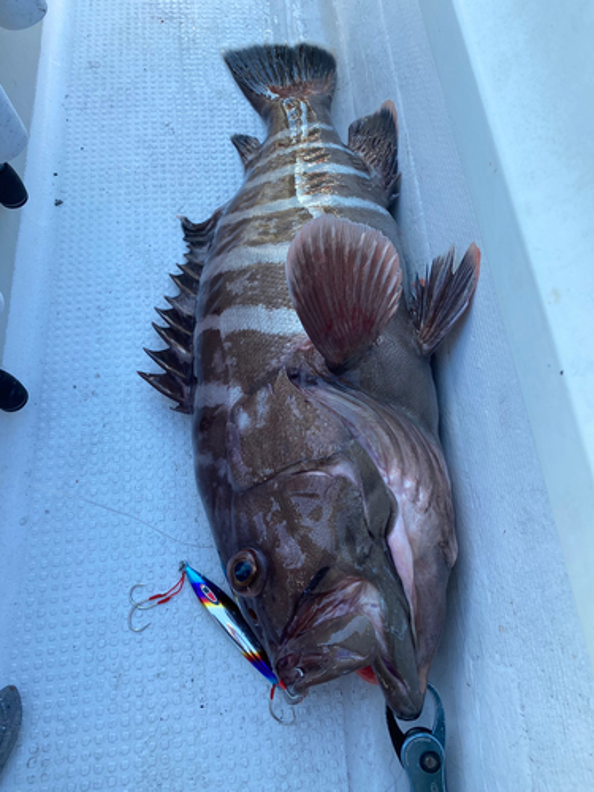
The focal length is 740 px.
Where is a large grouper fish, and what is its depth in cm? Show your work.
Location: (319, 392)
Edges: (281, 49), (399, 715)
Span in pixels = sqrt((399 - 281)**2 + (715 - 49)**2) = 676 px
Real span ~ 72.0 cm
Depth = focal length * real span / span in pixels = 740 * 72.0 / 676 = 78.8 cm
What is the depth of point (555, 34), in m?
0.779
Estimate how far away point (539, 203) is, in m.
0.693
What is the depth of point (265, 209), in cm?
97.4
